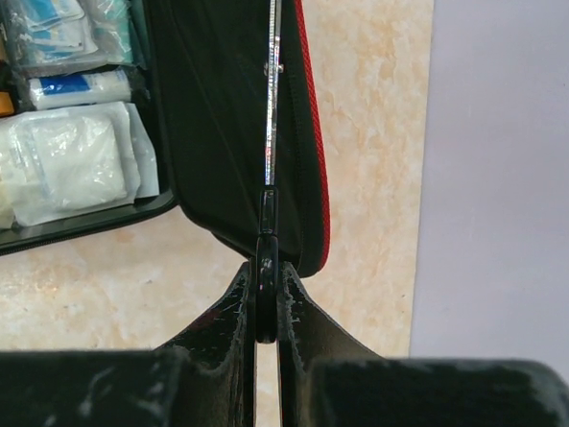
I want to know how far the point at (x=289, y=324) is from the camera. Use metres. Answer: 0.090
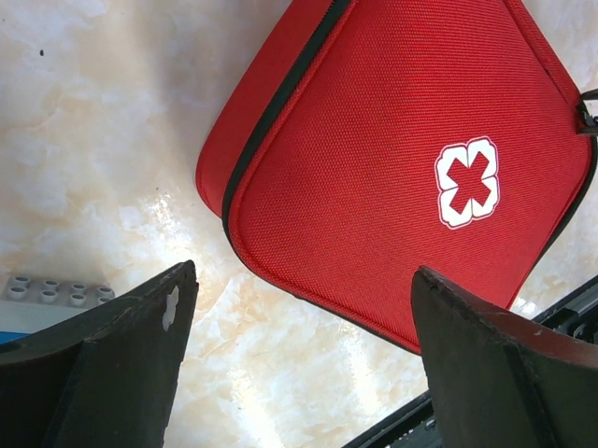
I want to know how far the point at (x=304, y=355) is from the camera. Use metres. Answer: 0.371
